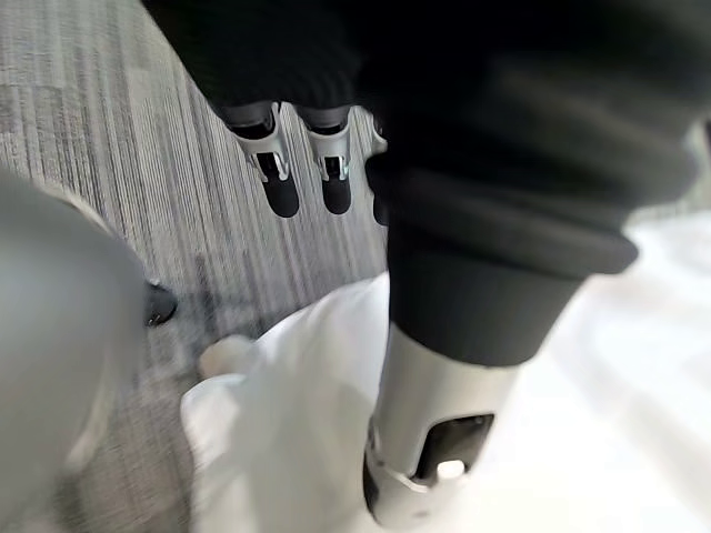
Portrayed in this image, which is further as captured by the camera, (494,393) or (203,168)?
(203,168)

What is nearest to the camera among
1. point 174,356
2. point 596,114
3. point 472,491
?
point 596,114

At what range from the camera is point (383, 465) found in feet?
0.283

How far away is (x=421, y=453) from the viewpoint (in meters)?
0.079

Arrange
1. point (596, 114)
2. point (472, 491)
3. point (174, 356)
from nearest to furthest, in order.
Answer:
point (596, 114) < point (472, 491) < point (174, 356)

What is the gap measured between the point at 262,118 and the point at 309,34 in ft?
0.219

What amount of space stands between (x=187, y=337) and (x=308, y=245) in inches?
9.88

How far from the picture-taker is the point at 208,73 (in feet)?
0.263

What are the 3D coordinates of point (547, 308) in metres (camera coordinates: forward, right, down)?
(0.063, 0.034, 0.006)

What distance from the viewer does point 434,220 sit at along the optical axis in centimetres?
5.6

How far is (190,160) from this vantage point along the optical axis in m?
0.564

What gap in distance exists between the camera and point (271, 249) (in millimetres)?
599

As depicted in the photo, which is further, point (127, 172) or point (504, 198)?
point (127, 172)

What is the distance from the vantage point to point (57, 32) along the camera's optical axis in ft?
1.656

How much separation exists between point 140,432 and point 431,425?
22.35 inches

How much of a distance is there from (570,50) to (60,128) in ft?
2.231

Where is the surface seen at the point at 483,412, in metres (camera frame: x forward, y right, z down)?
(0.072, 0.026, 0.029)

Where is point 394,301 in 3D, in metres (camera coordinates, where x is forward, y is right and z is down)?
(0.072, 0.006, 0.005)

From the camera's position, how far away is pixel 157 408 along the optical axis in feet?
1.640

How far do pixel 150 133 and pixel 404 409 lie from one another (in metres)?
0.643

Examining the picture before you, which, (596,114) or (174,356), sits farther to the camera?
(174,356)

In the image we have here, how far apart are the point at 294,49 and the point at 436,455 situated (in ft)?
0.303

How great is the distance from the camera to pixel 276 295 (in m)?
0.593
